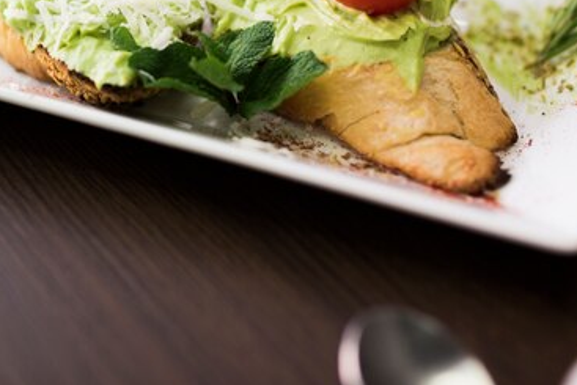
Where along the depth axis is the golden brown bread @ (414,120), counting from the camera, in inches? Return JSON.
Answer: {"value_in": 15.2}
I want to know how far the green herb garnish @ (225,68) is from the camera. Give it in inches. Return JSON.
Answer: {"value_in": 15.3}
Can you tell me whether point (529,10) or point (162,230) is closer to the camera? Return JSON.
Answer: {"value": "point (162,230)"}
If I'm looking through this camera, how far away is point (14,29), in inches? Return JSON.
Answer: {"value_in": 16.6}
